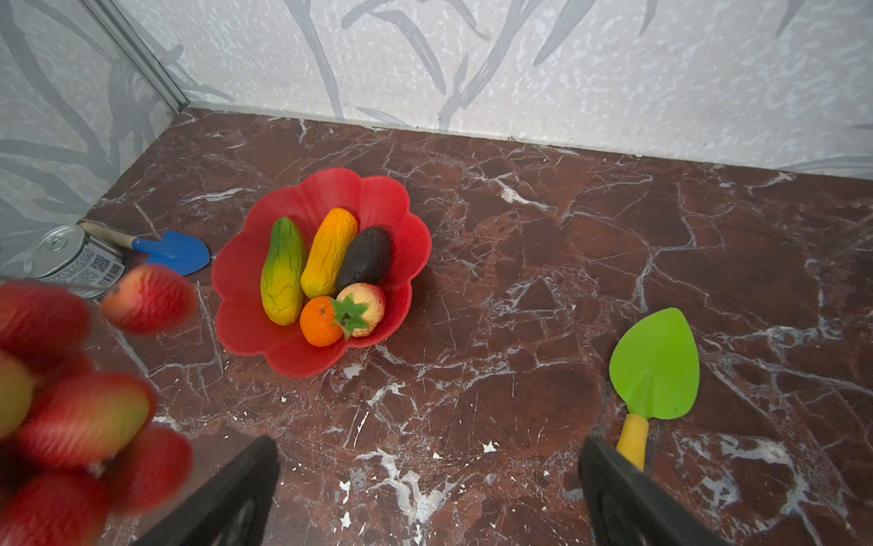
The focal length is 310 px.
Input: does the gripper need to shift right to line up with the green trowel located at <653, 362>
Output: yes
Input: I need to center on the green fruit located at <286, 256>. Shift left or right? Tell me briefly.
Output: Left, as far as I can tell.
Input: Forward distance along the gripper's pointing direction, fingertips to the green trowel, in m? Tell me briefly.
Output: Roughly 0.166 meters ahead of the tips.
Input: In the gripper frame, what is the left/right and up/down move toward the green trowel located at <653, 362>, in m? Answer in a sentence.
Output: Move the gripper 0.224 meters to the right and 0.117 meters down.
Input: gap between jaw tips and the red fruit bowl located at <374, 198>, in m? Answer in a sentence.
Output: It measures 0.348 meters.
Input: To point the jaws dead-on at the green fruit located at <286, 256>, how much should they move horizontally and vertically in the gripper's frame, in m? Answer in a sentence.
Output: In the gripper's frame, pointing the fingers straight at the green fruit located at <286, 256> calls for a shift of 0.158 meters to the left and 0.058 meters down.
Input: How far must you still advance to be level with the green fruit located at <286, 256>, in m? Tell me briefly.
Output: 0.272 meters or so.
